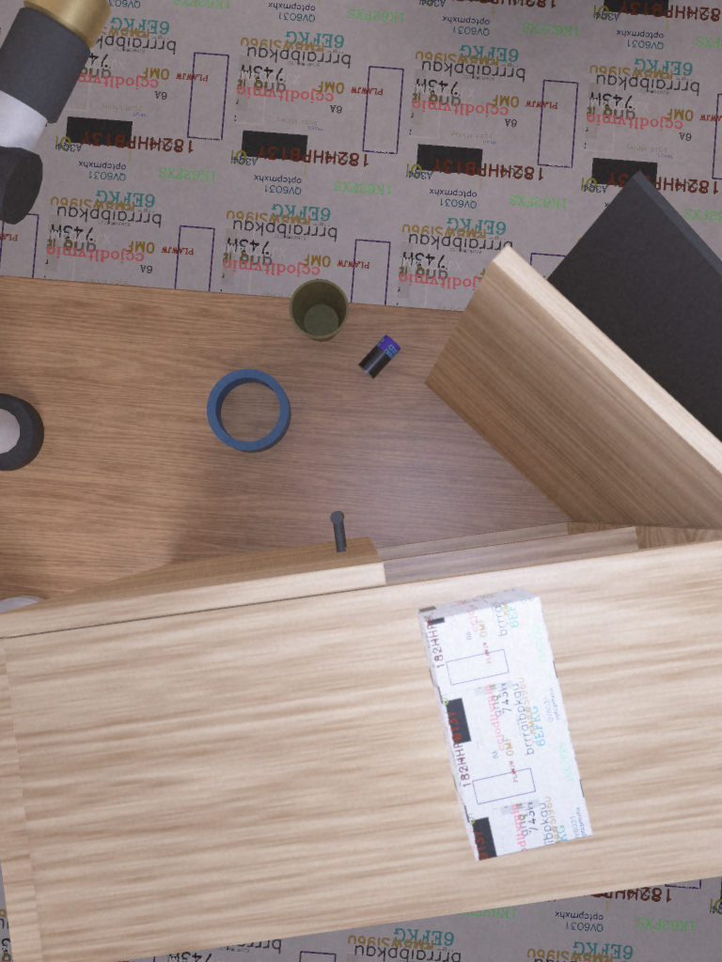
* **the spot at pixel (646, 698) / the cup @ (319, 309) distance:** 28.7 inches.
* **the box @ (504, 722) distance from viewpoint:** 20.9 inches.
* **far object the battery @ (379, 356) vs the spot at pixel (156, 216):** The spot at pixel (156, 216).
